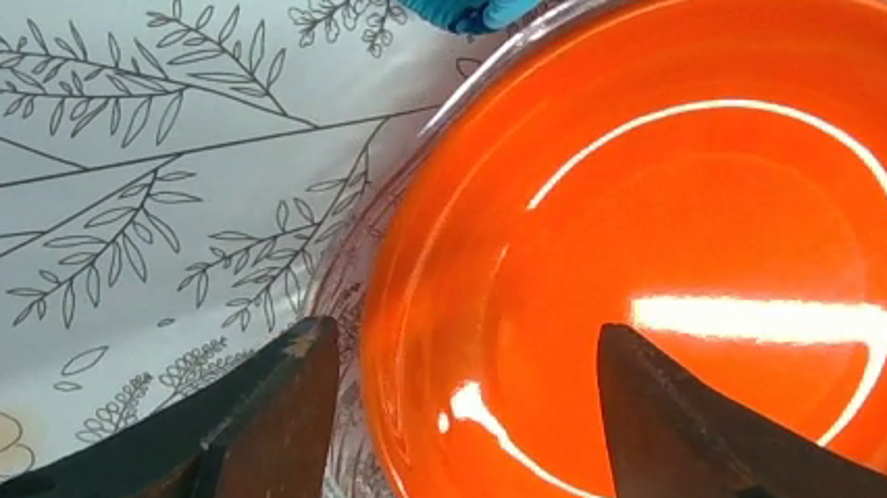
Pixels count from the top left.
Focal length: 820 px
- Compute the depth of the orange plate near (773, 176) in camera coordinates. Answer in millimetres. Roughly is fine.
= 186
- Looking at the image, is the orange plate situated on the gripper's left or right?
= right
